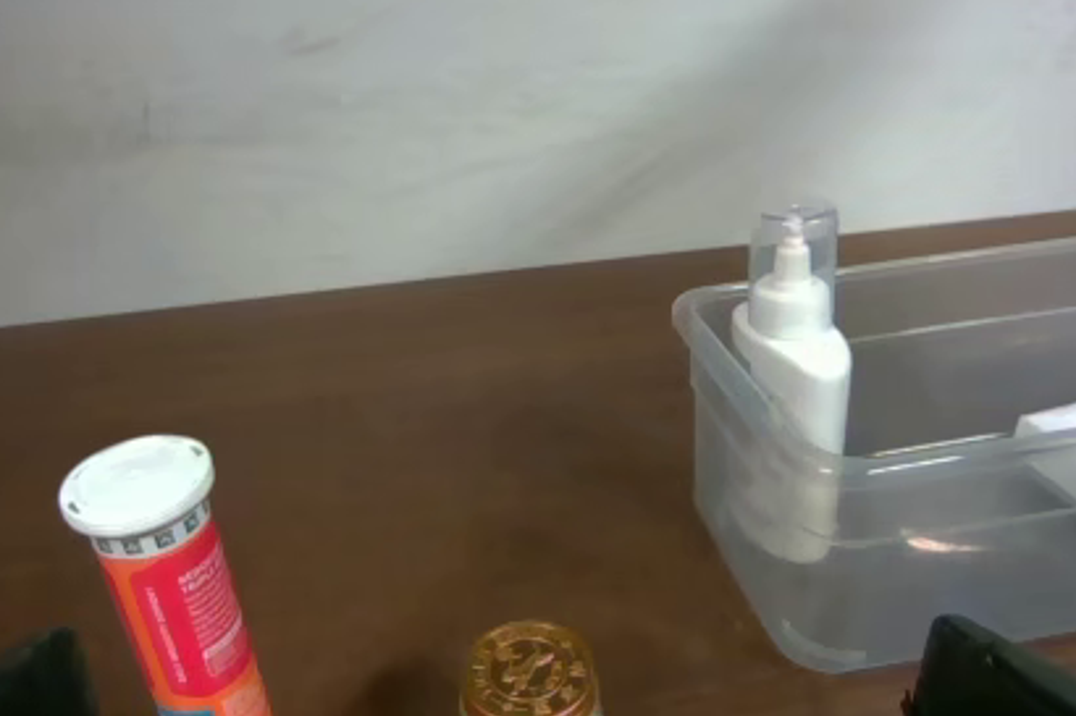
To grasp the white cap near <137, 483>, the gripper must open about 0.034m.
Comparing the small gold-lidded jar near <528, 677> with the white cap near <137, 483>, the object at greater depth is the small gold-lidded jar.
